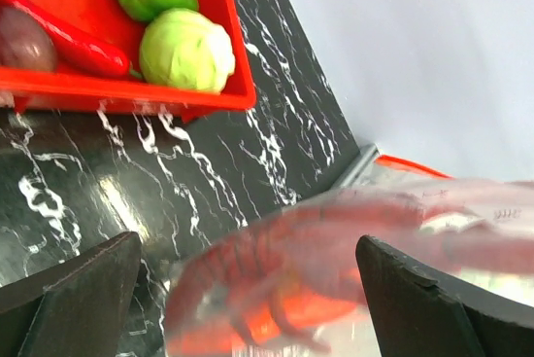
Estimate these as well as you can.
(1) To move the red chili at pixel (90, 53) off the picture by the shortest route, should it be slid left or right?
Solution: Left
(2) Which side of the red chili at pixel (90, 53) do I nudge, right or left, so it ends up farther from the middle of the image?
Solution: Right
